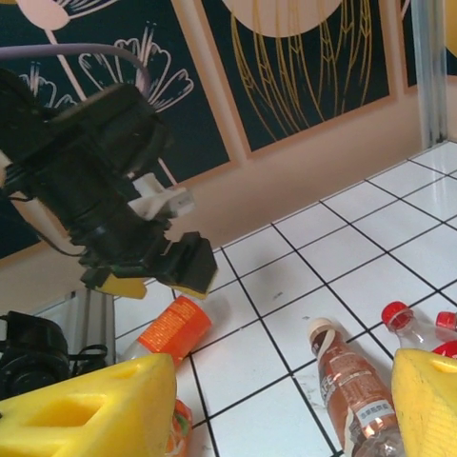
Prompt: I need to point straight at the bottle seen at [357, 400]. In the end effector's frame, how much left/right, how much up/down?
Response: 6.5 cm to the right and 18.3 cm down

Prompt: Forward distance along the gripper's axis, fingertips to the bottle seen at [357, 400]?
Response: 14.2 cm

